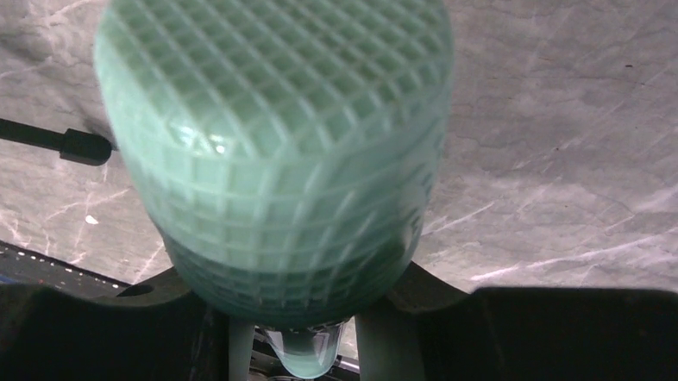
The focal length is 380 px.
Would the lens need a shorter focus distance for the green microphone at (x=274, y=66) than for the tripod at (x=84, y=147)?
Yes
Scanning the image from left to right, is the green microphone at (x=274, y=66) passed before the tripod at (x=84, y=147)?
No
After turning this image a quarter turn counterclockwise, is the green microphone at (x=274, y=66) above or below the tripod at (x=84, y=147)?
Above
